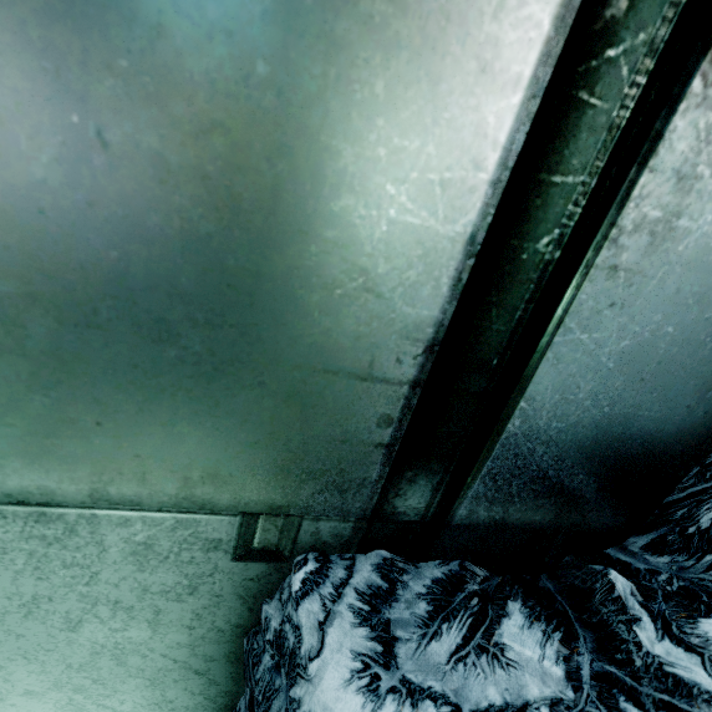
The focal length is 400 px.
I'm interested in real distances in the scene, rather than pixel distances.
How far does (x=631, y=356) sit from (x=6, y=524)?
135 cm

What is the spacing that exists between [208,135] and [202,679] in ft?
4.72

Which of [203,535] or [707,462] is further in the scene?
[707,462]

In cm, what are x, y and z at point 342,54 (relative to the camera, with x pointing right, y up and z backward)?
(-2, 41, -53)

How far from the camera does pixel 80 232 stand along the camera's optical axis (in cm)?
57

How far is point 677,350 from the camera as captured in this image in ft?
2.96

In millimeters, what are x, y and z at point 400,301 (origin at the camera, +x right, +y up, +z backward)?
(79, 98, -723)

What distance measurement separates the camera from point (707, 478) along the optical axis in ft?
3.54

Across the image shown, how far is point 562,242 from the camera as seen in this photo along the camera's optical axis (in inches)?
28.7

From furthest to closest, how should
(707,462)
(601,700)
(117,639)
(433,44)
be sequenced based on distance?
(707,462)
(117,639)
(601,700)
(433,44)

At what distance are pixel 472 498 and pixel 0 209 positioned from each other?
1072 mm

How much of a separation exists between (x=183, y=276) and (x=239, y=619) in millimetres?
953

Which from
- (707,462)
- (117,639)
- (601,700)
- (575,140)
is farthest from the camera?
(707,462)

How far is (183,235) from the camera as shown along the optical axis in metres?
0.60

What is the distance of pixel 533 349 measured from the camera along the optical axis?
2.70ft

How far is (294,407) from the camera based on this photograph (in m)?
0.79

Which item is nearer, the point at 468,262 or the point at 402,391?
the point at 468,262

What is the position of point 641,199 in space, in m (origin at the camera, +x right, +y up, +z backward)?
(0.50, 0.27, -0.71)

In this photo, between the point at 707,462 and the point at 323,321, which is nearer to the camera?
the point at 323,321

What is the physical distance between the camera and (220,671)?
118 centimetres

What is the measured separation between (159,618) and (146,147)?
109 cm

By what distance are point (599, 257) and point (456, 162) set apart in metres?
0.34

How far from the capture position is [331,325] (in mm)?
719
